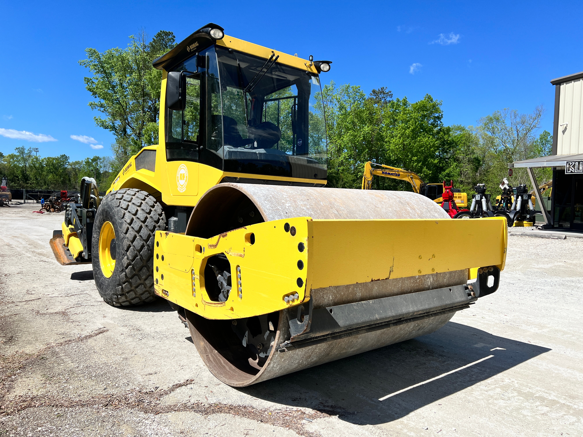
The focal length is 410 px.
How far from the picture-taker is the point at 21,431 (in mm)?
2330

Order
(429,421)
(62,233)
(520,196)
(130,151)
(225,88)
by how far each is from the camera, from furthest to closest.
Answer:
(130,151), (520,196), (62,233), (225,88), (429,421)

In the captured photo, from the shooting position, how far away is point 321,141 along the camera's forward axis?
15.5 ft

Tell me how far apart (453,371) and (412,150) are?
136 ft

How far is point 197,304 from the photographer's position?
9.82 ft

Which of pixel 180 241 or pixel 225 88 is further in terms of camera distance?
pixel 225 88

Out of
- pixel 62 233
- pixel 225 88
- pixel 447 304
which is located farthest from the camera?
pixel 62 233

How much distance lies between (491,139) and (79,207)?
174 feet

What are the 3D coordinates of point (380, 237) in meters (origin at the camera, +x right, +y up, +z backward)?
(0.53, -0.11, -2.46)

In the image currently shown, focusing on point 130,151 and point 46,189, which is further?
point 46,189

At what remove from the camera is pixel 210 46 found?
13.1ft

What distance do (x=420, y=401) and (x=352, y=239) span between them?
4.25 feet

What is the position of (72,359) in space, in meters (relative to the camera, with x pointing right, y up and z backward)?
(-1.79, -1.15, -3.37)

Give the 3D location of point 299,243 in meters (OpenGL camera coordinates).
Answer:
(0.04, -0.13, -2.10)

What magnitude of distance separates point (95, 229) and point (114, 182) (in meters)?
1.44

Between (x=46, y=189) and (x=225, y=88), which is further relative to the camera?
(x=46, y=189)

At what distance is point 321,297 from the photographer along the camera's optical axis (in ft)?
8.21

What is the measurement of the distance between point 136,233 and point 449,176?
44.8 meters

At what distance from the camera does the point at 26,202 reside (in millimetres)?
42562

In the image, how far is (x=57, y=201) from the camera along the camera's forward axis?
2941 centimetres

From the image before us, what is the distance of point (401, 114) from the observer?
43812mm

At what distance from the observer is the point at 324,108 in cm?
490

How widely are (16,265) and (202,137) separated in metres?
6.01
